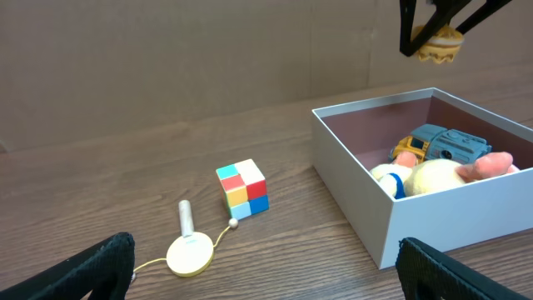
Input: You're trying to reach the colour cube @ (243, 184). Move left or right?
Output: left
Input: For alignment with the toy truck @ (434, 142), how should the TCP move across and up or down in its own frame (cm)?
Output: 20.1 right and 6.0 down
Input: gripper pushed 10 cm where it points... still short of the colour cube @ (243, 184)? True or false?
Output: true
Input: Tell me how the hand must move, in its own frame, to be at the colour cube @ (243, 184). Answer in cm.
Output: 2.7 left, 10.1 down and 19.5 forward
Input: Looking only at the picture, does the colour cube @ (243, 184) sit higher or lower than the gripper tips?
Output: higher
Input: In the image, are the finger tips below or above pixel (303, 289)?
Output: above
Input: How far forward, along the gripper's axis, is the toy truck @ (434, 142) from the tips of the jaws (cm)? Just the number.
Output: 22.5
